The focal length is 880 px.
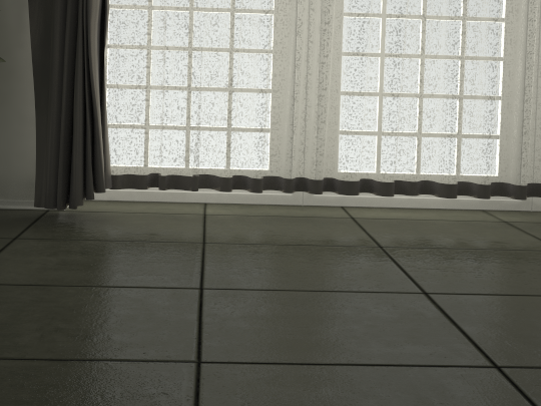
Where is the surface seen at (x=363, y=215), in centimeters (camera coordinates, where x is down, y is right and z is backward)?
(5, 38, -364)

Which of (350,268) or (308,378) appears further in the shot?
(350,268)

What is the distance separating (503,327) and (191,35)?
183 cm

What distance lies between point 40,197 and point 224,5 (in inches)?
40.2

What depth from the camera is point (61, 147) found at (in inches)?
126

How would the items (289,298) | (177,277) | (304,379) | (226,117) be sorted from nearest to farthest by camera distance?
(304,379) → (289,298) → (177,277) → (226,117)

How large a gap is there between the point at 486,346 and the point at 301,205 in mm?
1950

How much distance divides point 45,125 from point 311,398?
2021mm

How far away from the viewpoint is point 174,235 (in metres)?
3.05

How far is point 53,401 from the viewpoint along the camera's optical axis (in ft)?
4.99

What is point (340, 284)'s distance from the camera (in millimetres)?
2430

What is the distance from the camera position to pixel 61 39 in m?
3.18

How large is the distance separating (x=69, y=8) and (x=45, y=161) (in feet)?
1.90

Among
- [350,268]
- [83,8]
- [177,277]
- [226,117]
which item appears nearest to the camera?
[177,277]

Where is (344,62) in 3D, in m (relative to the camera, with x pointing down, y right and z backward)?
(-0.55, 0.29, -3.44)

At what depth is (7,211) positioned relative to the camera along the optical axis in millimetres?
3424

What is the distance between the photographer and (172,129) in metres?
3.45

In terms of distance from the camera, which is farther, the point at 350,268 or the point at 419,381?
the point at 350,268

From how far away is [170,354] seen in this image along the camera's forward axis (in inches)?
70.4

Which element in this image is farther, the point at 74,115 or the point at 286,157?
the point at 286,157

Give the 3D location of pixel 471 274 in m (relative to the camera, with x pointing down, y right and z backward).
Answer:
(0.20, 0.58, -2.61)

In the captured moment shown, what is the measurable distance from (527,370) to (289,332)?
500 millimetres

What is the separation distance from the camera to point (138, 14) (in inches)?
133
